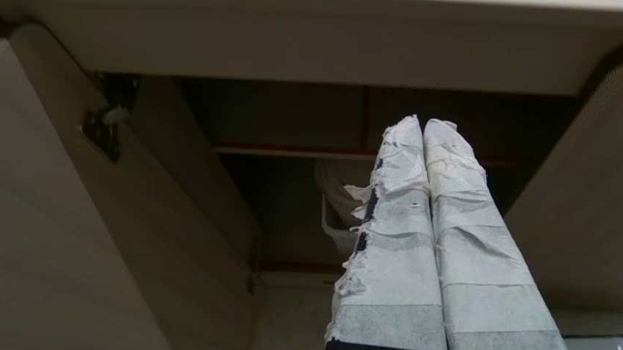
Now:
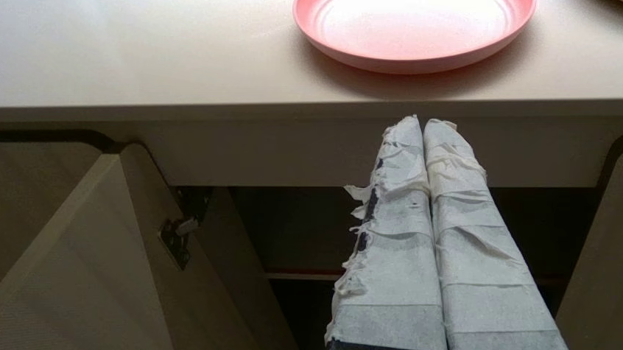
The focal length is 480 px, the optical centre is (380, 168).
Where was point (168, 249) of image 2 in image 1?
[94, 143]
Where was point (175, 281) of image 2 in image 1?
[108, 175]
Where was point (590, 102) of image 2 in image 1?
[593, 11]
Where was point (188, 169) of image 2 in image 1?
[107, 56]
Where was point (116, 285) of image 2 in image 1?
[35, 191]
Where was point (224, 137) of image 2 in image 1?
[148, 23]
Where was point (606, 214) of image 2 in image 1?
[580, 125]
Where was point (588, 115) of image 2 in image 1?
[586, 25]
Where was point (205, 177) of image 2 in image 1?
[129, 65]
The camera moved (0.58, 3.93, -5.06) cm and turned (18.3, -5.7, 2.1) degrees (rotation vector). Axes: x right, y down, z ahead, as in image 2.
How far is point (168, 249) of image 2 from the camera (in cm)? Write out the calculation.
Same point in image 1: (94, 143)
Lens distortion: small
Corrected for the turn = (94, 143) rotated by (-18.3, 5.7, -2.1) degrees = (148, 306)
Disparity in y = 306 - 249 = 57 px
Pixels from centre = 306 - 168 = 138 px
Depth = (focal length · move down - pixels from centre · move ahead) / disparity = (480 · 3.93 - 138 · (-5.06)) / 57 = (1886.4 - (-698.28)) / 57 = 2584.68 / 57 = 45.3 cm
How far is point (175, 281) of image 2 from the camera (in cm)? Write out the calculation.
Same point in image 1: (108, 175)
Lens distortion: small
Corrected for the turn = (108, 175) rotated by (-18.3, 5.7, -2.1) degrees = (158, 340)
Disparity in y = 340 - 281 = 59 px
Pixels from centre = 340 - 168 = 172 px
Depth = (focal length · move down - pixels from centre · move ahead) / disparity = (480 · 3.93 - 172 · (-5.06)) / 59 = (1886.4 - (-870.32)) / 59 = 2756.72 / 59 = 46.7 cm
